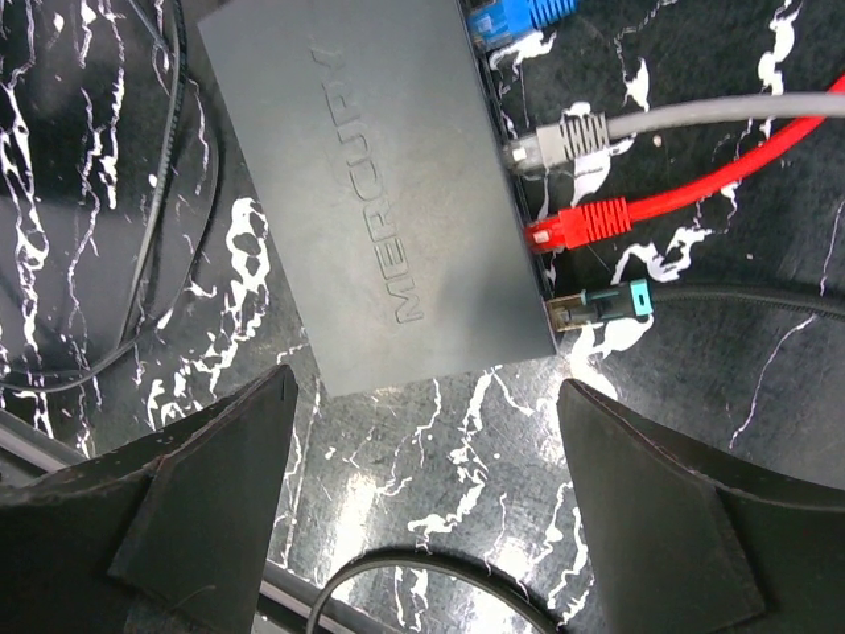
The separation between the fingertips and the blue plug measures 12.1 cm.
